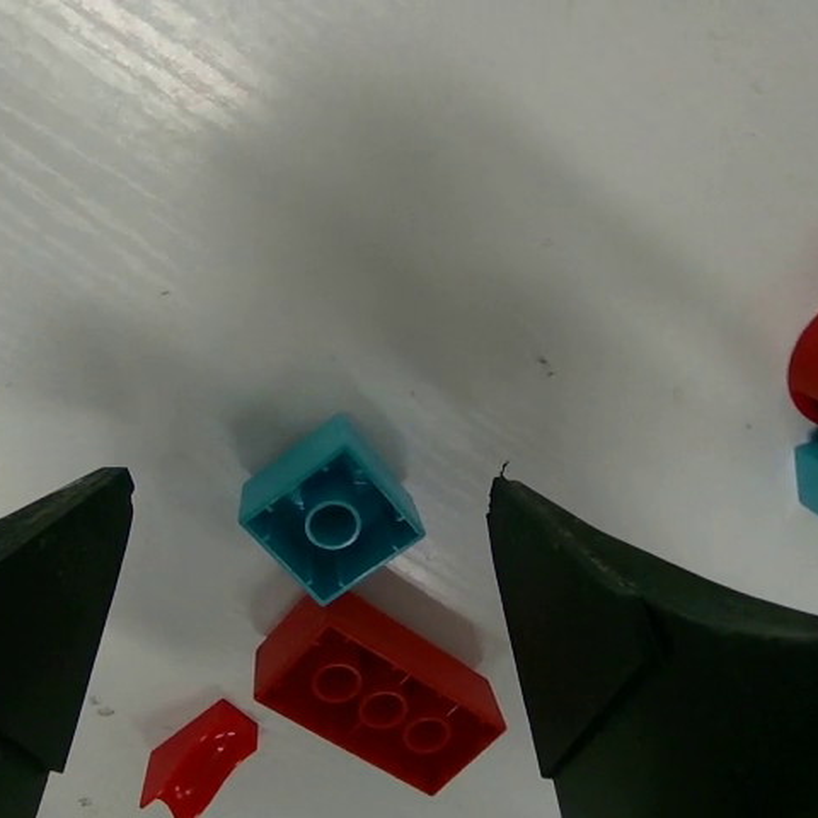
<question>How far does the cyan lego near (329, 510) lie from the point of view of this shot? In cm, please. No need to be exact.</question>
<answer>16 centimeters</answer>
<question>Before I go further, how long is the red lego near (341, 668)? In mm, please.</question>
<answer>66 millimeters</answer>
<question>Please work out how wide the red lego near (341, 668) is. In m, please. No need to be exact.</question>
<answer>0.04 meters</answer>
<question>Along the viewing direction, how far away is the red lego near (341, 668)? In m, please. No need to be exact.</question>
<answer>0.18 meters</answer>
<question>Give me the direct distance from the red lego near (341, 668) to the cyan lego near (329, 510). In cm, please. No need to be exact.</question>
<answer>5 centimeters</answer>
